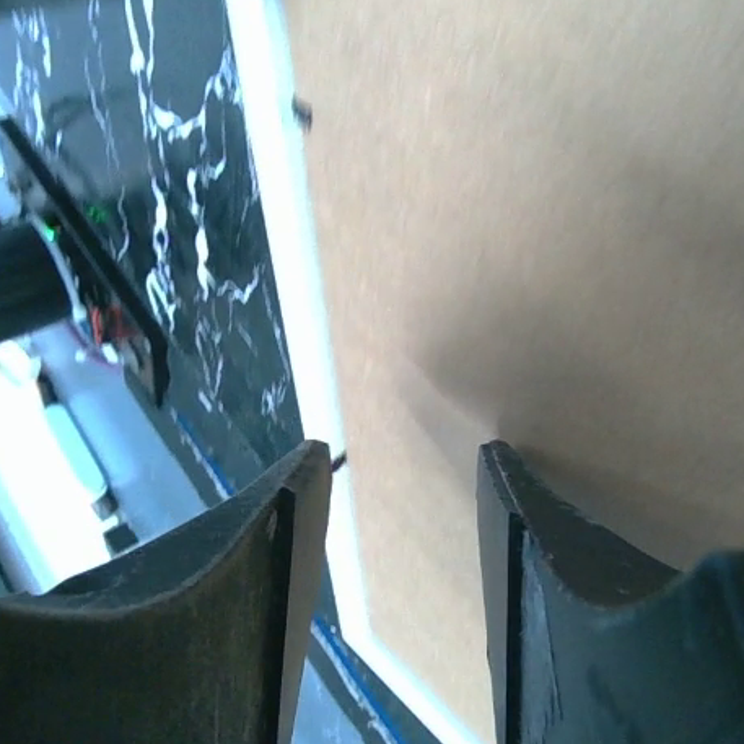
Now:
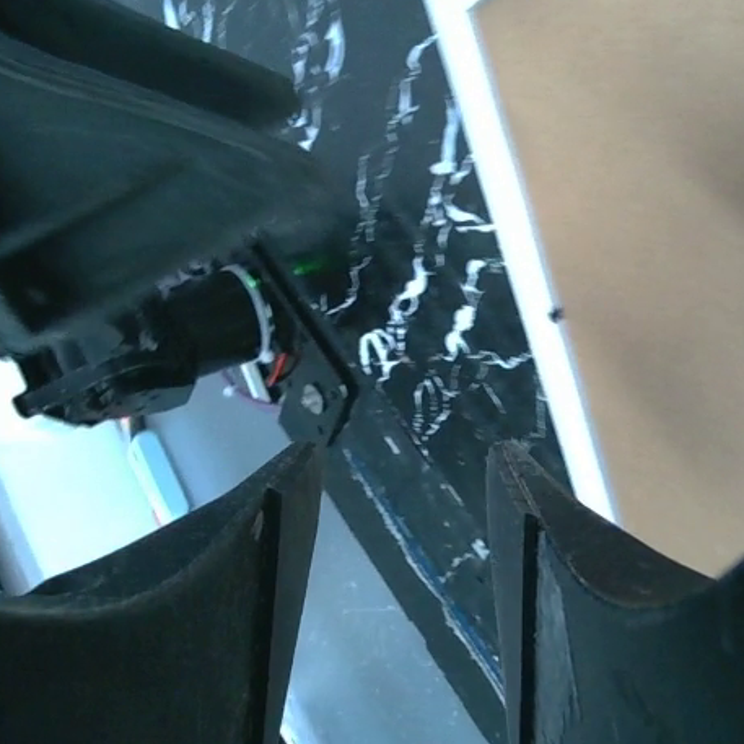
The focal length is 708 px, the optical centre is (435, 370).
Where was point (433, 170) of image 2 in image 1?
[131, 67]
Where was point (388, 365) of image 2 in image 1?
[170, 310]
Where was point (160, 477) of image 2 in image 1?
[75, 452]
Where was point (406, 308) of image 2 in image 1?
[162, 242]
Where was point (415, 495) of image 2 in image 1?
[233, 456]
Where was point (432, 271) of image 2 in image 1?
[167, 195]
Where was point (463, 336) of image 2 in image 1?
[207, 267]
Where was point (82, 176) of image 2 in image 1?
out of view
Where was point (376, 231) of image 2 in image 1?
[119, 155]
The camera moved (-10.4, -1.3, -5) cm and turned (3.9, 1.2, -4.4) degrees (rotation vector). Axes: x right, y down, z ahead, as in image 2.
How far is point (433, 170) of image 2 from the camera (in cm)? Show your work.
In image 1: (131, 67)
Lens distortion: small
Corrected for the turn = (131, 67) rotated by (-3.9, -1.2, 4.4) degrees = (144, 98)
Parallax in x = 144 − 433 = -289 px
Pixels from centre = 144 − 435 = -291 px
Depth = (focal length × move right − pixels from centre × move ahead) ÷ parallax = (708 × (-10.4) − (-291) × (-5)) ÷ (-289) = (-7363.2 − 1455) ÷ (-289) = -8818.2 ÷ (-289) = 30.5 cm
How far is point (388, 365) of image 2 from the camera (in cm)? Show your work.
In image 1: (170, 310)
Lens distortion: small
Corrected for the turn = (170, 310) rotated by (-3.9, -1.2, 4.4) degrees = (158, 337)
Parallax in x = 158 − 388 = -230 px
Pixels from centre = 158 − 435 = -277 px
Depth = (focal length × move right − pixels from centre × move ahead) ÷ parallax = (708 × (-10.4) − (-277) × (-5)) ÷ (-230) = (-7363.2 − 1385) ÷ (-230) = -8748.2 ÷ (-230) = 38.0 cm
